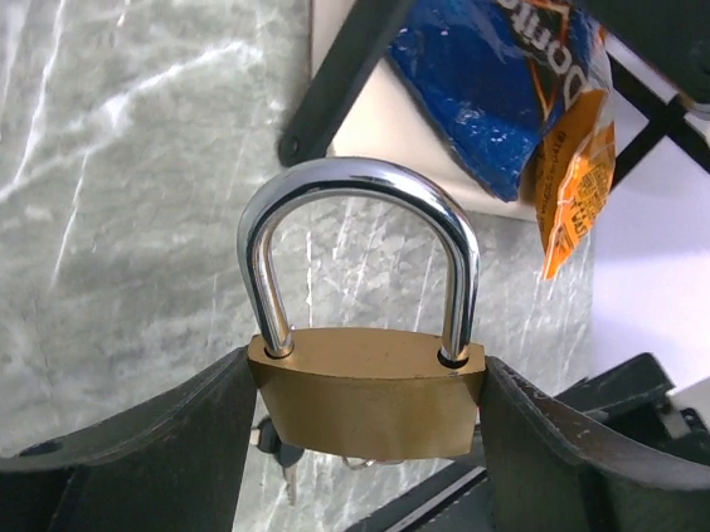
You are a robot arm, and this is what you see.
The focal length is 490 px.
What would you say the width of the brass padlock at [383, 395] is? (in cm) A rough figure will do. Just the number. 6
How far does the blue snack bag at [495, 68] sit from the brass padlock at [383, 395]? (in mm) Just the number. 287
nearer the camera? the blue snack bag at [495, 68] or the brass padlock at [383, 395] brass padlock
